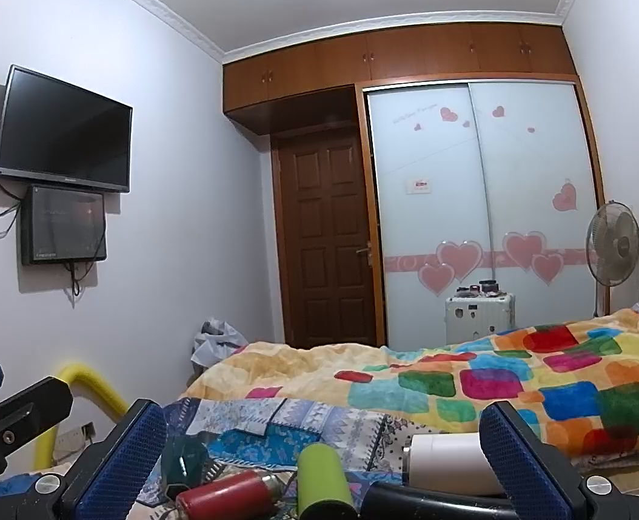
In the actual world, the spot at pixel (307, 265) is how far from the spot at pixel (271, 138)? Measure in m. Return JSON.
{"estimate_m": 1.17}
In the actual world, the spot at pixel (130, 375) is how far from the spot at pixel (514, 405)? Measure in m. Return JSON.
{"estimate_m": 1.57}
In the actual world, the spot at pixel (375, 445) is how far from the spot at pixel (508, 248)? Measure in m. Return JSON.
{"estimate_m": 1.81}
